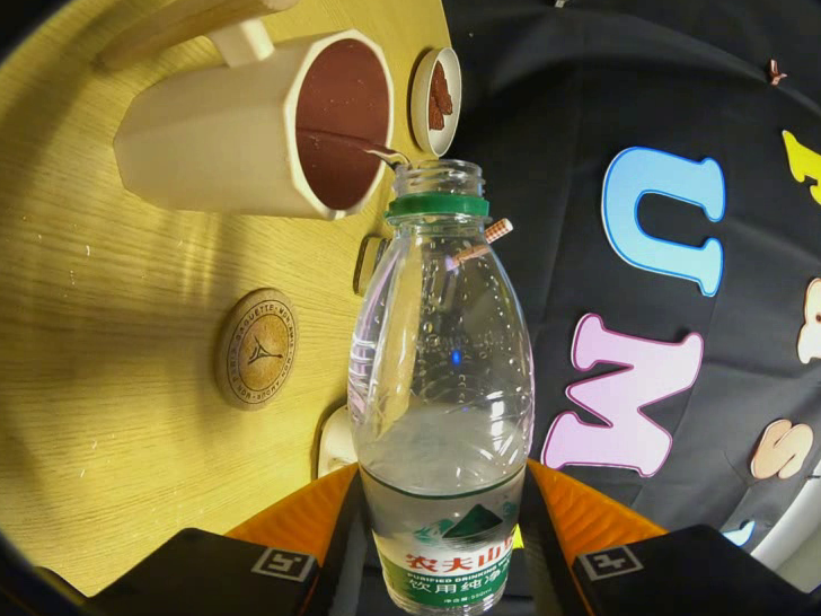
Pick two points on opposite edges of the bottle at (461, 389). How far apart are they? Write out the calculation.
Real span ≈ 5.5 cm
Edges: (349, 389), (532, 389)
Span in pixels = 532 - 349 = 183 px
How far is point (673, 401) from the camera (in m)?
0.634
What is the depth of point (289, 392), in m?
0.282
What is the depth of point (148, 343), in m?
0.145
